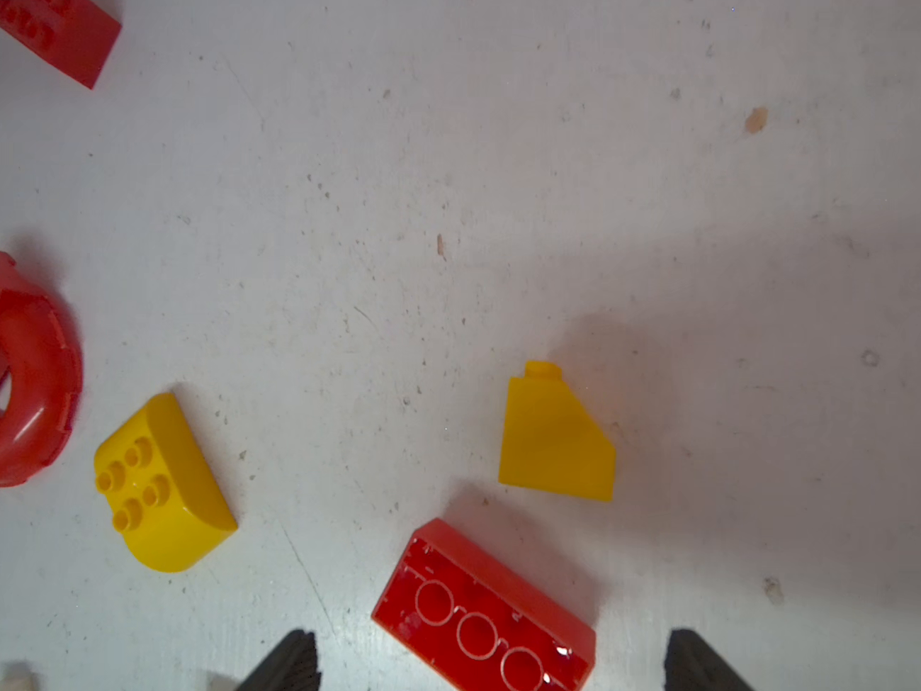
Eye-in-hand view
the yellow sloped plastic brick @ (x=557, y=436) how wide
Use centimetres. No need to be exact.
3 cm
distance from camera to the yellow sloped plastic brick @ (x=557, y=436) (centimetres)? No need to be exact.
13 cm
